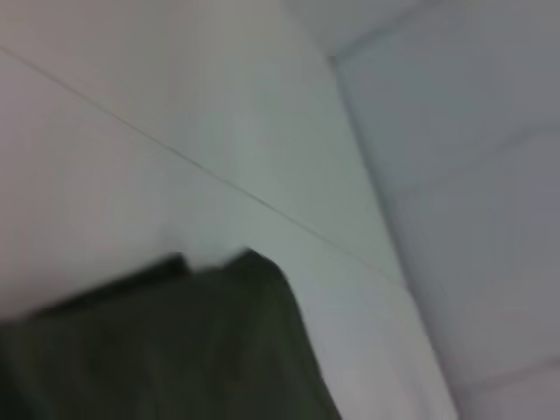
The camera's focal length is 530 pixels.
### I want to know how far point (340, 332) is from the camera. Answer in inches.
About 23.8 inches

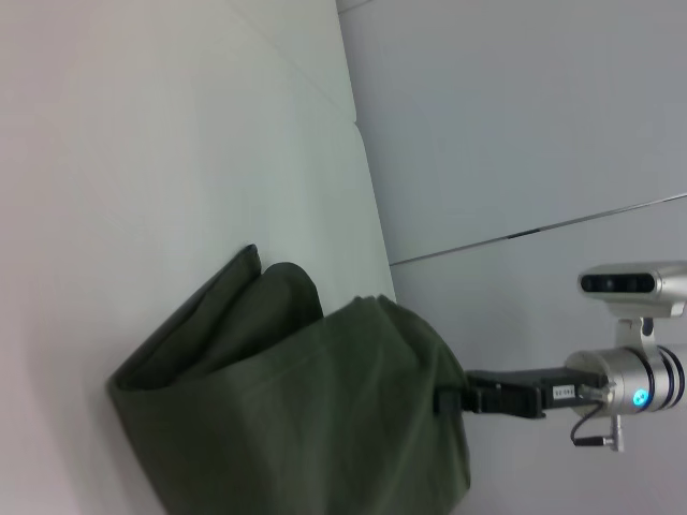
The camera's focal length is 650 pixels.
### I want to know how far the bench @ (162, 161) is from the camera. Answer in inches.
About 15.9 inches

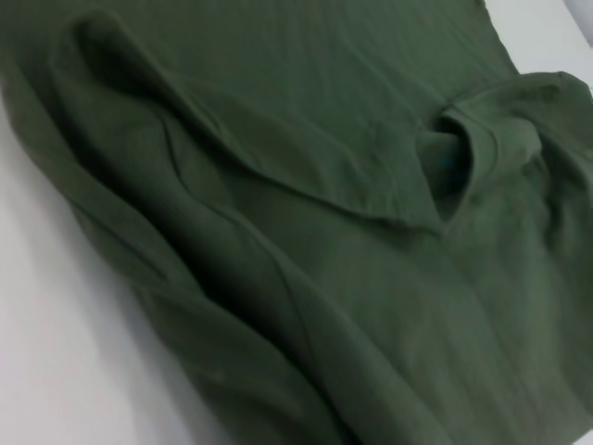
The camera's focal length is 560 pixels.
### I want to know how far point (569, 375) is from the camera. Answer in inches.
About 13.5 inches

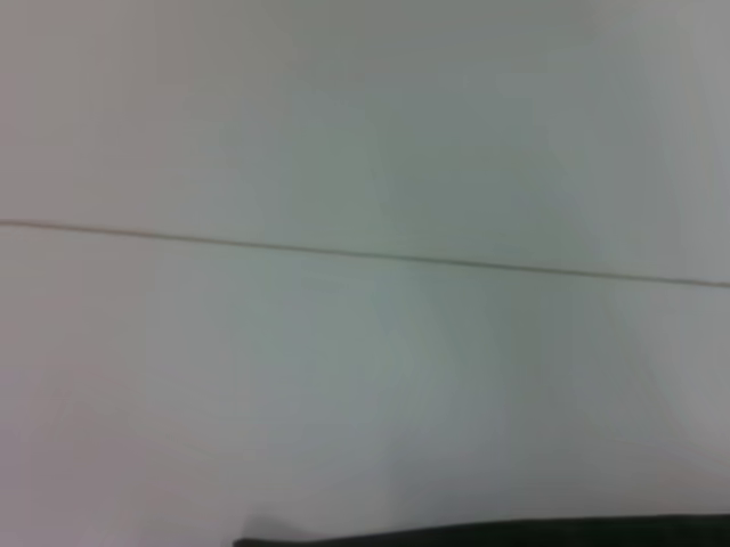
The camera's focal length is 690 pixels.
### I want to know how far point (74, 328) is from the camera. Answer in inches.
About 11.1 inches

